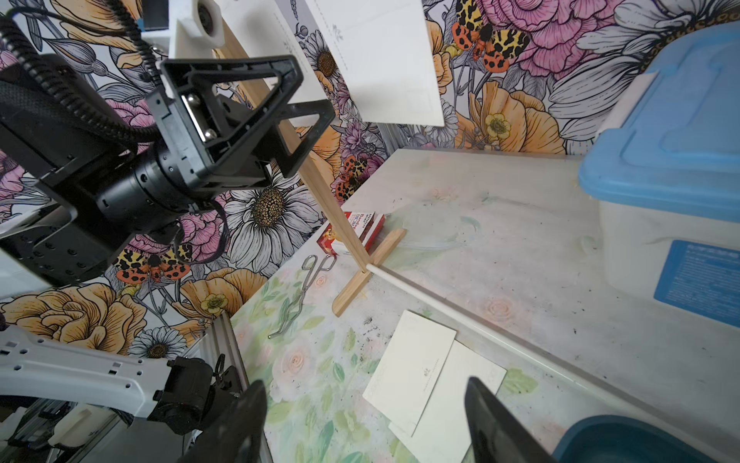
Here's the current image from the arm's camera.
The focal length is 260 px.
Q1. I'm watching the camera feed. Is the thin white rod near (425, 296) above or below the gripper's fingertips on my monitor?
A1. Above

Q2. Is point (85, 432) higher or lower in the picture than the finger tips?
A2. Lower

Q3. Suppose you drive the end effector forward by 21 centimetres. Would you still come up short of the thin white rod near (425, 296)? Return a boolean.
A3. True

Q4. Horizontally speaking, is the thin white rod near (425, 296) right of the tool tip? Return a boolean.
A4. True

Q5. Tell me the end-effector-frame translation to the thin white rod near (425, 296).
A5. Right: 9.7 centimetres, down: 17.1 centimetres, forward: 27.5 centimetres

